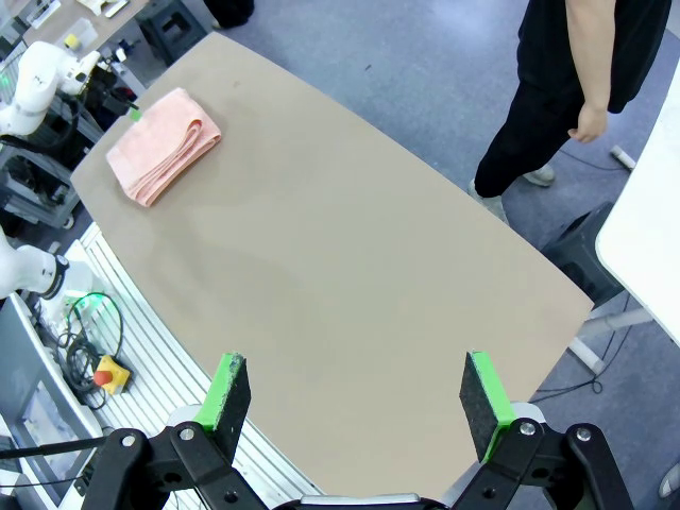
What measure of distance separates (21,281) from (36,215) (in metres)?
1.570

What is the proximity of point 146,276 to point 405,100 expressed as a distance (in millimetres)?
1550

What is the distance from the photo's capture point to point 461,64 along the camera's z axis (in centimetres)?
184.9

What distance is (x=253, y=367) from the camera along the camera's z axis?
2.272 feet

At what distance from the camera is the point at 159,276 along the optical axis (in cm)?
76.7

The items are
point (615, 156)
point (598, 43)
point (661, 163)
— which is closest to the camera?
point (598, 43)

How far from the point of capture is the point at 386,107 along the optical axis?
182.8 cm

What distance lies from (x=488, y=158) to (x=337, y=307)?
934 millimetres

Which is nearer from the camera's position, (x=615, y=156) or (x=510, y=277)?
(x=510, y=277)

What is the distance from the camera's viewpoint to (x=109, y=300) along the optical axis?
36.44 inches

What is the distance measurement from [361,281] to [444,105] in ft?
4.735

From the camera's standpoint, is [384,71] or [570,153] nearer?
[570,153]

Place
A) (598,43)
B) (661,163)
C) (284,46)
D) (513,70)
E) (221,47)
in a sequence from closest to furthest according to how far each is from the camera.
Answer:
(598,43) < (661,163) < (221,47) < (513,70) < (284,46)

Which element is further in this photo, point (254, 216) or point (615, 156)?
point (615, 156)

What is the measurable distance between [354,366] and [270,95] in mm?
638

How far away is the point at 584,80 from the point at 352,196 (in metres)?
0.581

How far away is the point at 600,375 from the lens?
1365 millimetres

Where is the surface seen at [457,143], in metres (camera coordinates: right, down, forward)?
(0.549, -0.560, 1.727)

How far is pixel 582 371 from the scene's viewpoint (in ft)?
4.552

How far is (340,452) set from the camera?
633 mm

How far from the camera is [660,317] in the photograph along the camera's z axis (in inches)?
23.65

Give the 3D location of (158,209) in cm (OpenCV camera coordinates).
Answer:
(-42.2, -11.8, 81.0)

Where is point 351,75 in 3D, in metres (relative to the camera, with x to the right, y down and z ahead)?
(0.046, -0.998, 1.912)
